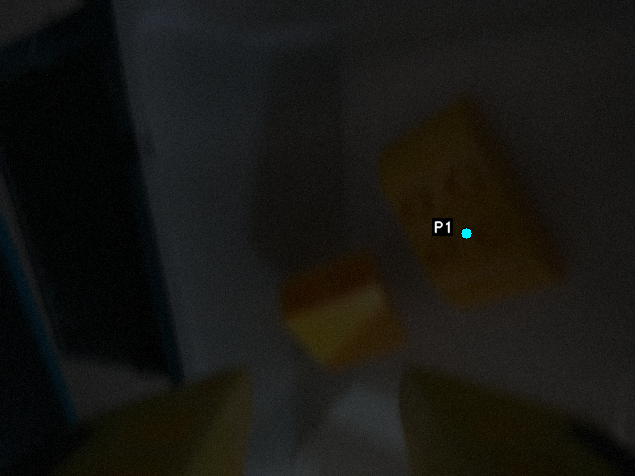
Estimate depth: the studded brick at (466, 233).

10.7 cm

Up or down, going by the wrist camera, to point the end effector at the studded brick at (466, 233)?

Up

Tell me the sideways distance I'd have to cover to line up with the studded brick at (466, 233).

Right by 3.9 cm

